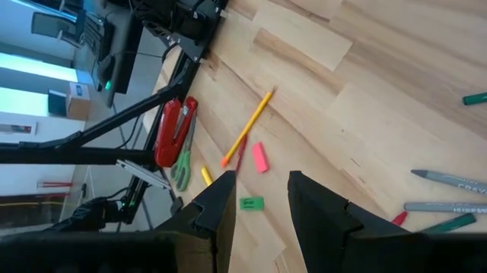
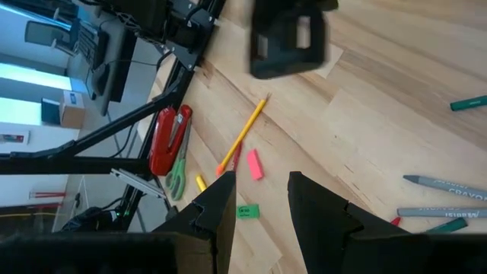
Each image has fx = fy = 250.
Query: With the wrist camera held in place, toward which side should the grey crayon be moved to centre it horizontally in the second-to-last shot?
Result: left
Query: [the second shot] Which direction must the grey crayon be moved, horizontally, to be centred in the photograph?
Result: left
